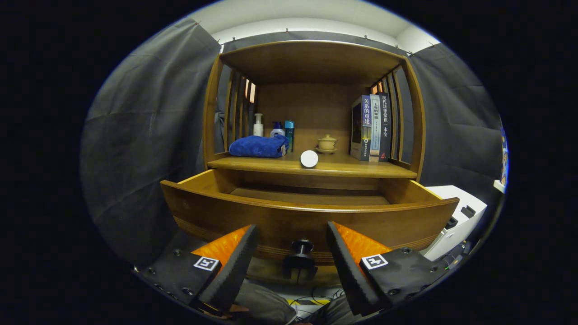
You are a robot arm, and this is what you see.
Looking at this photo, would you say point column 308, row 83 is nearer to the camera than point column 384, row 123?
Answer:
No.
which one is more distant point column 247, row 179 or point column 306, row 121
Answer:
Point column 306, row 121.
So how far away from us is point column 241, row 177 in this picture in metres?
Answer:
~0.530 meters.
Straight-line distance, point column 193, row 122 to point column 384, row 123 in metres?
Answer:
~1.094 meters.
